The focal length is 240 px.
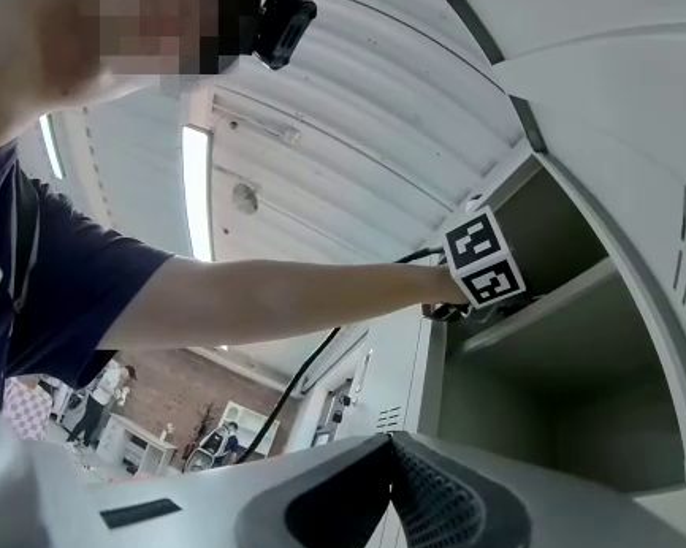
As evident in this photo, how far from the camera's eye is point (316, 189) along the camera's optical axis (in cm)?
174.1

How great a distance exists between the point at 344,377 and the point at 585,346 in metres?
3.398

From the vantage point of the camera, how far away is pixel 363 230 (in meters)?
1.849

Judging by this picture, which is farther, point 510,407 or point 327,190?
point 327,190

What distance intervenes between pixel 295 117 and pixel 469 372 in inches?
65.56

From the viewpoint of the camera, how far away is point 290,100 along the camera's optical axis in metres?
1.370

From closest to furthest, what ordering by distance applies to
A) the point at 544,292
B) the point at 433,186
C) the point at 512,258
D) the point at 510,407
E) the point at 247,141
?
the point at 512,258, the point at 510,407, the point at 544,292, the point at 433,186, the point at 247,141

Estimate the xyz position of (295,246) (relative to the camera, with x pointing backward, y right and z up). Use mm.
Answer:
(-2200, -425, 250)

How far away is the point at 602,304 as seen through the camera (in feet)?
0.542

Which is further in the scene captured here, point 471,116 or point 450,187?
point 450,187

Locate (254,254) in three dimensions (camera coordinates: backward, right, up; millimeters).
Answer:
(-2458, -896, 210)

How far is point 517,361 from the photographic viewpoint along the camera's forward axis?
0.914 feet

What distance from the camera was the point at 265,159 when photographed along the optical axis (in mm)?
1698

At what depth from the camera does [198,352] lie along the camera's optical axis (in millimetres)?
4399

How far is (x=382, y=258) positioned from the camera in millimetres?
1976

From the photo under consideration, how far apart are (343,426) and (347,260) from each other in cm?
173.4

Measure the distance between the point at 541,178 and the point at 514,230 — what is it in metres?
0.106

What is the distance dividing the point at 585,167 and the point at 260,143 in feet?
6.090

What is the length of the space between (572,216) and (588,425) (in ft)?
1.345

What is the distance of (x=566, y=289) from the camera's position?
0.618ft

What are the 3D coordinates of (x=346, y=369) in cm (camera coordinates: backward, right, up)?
(-306.6, 1.4, -127.9)

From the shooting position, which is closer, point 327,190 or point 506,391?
point 506,391

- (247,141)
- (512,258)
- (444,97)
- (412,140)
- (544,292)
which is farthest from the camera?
(247,141)
